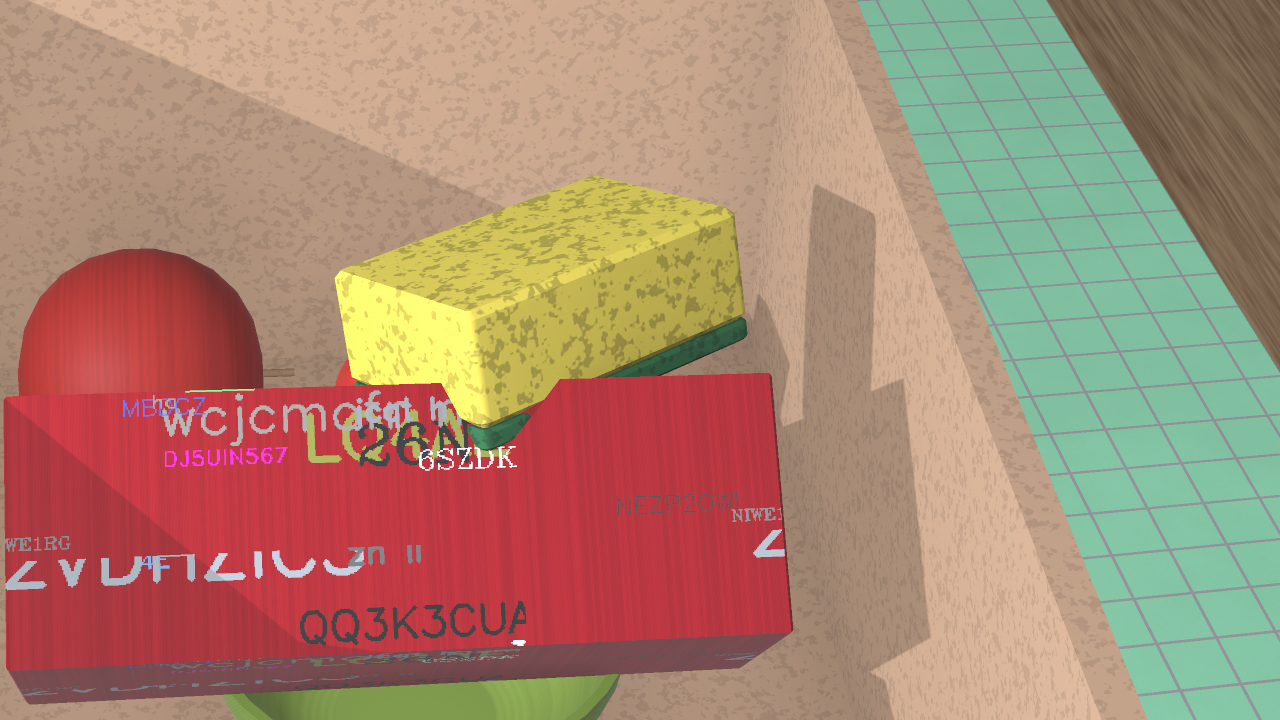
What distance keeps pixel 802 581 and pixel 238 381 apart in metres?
0.193

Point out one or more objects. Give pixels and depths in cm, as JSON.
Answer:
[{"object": "box", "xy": [387, 537], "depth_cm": 65.4}]

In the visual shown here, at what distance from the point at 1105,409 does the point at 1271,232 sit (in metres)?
1.199

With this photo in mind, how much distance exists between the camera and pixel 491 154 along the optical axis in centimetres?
85.6

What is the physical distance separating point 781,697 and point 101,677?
22.8 centimetres

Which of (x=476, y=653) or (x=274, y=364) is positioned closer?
(x=476, y=653)

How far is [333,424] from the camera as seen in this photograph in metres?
0.660

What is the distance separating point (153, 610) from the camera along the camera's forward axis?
25.22 inches

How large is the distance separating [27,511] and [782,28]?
319 millimetres

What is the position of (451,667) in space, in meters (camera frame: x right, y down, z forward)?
(-0.050, 0.082, 0.685)

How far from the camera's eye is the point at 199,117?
32.66 inches

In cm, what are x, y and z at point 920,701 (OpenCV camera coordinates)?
(7.8, 9.5, 70.9)

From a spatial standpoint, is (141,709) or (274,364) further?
(274,364)

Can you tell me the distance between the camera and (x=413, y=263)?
690 mm

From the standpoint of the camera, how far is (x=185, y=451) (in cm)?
65.2

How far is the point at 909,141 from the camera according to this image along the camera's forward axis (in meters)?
0.734

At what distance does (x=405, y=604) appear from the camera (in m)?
0.651

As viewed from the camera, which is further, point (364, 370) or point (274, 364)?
point (274, 364)
